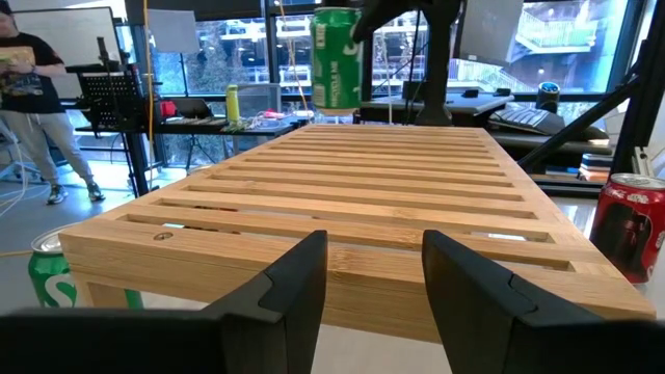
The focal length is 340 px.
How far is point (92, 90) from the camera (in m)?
2.069
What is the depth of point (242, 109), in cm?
247.0
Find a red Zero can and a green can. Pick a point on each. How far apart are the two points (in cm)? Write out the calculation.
Red Zero can: pixel (629, 222), depth: about 37.5 cm
Green can: pixel (338, 52), depth: about 38.2 cm
Gap across the image: about 38.1 cm
Depth gap = 38.2 - 37.5 = 0.7 cm
Distance = sqrt(gap across the image^2 + depth gap^2) = sqrt(38.1^2 + 0.7^2) = 38.1 cm
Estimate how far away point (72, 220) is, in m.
2.700
